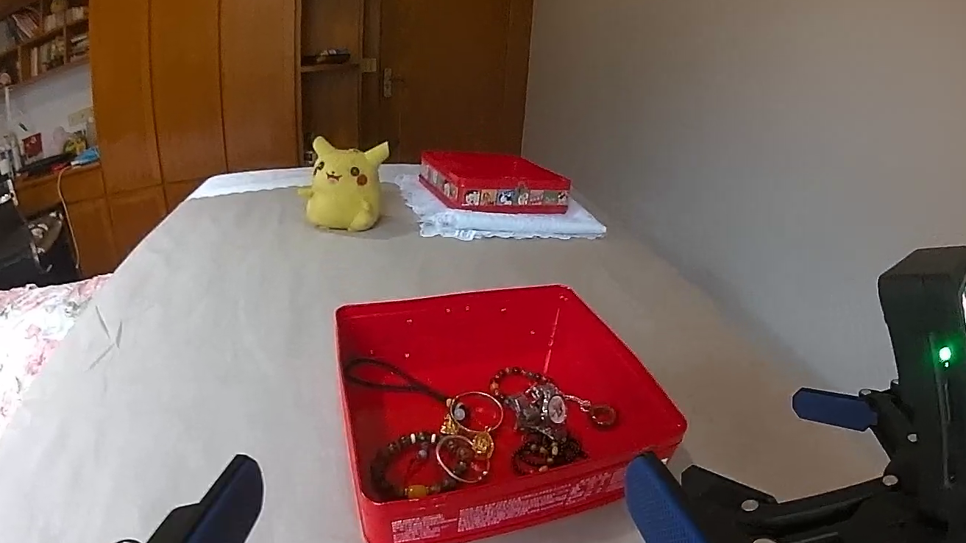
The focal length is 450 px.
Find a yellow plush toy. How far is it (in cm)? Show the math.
Position in the image: (343, 192)
Edges: (310, 179), (381, 188)
Size in the image = √((381 - 310)² + (188 - 179)²) = 72 px
Physical size ≈ 11.7 cm
Depth = focal length × physical size / size in the image = 450 × 11.7 / 72 = 73.1 cm
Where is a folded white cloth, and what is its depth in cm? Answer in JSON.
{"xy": [510, 224], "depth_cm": 76.3}
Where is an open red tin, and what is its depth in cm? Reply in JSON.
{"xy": [521, 514], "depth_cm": 29.0}
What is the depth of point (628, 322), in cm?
55.4
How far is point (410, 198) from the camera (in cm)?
87.7
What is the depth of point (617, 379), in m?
0.40
